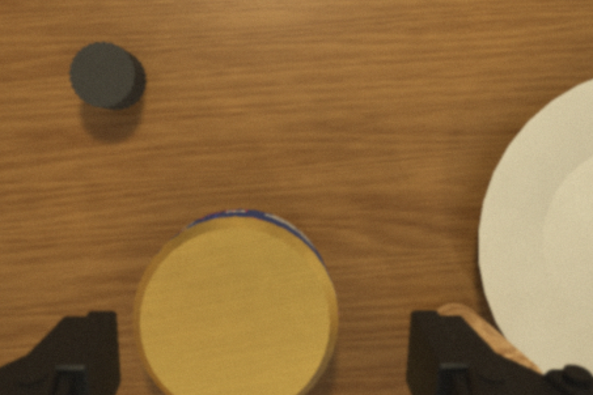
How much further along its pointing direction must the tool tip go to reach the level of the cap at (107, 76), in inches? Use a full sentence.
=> The forward offset of the cap at (107, 76) from the gripper's fingertips along the gripper's pointing direction is 5.0 in.
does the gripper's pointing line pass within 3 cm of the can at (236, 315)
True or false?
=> false
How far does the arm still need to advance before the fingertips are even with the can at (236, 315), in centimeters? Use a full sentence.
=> Ignoring sideways offset, the can at (236, 315) is ahead of the fingertips along the gripper's axis by 9.0 cm.
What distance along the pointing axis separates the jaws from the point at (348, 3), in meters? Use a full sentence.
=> Ignoring sideways offset, the point at (348, 3) is ahead of the fingertips along the gripper's axis by 0.151 m.
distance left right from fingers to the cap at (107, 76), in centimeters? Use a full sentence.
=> The side-to-side move that centers the gripper on the cap at (107, 76) is 6.7 cm left.
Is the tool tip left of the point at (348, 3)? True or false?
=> true
